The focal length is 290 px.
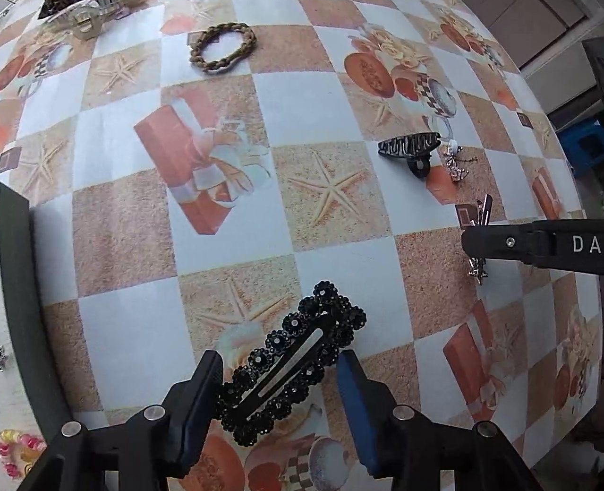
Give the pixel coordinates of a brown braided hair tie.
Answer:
(225, 47)

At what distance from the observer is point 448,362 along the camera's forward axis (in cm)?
17.2

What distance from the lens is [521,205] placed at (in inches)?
8.76

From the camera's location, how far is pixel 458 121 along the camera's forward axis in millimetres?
222

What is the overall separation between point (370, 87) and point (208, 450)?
10.83 inches

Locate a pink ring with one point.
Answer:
[19,448]

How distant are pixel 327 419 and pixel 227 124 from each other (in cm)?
19.0

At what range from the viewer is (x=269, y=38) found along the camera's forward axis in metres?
0.197

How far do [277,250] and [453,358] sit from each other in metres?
0.142

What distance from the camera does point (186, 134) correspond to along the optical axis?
16.4 cm

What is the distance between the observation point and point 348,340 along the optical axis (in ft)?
0.402

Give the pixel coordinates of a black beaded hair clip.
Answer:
[293,361]

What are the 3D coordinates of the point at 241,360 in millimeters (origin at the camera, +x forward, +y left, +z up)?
(144, 32, -61)

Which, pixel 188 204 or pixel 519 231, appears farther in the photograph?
pixel 188 204

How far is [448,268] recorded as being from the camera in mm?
185

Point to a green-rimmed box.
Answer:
(16, 262)

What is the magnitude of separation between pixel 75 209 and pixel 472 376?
0.295 meters

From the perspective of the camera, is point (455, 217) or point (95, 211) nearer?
point (95, 211)

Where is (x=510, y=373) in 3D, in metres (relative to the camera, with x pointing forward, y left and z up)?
(0.184, -0.183, -0.101)

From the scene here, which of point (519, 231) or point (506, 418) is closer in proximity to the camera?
point (519, 231)

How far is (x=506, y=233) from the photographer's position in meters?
0.129
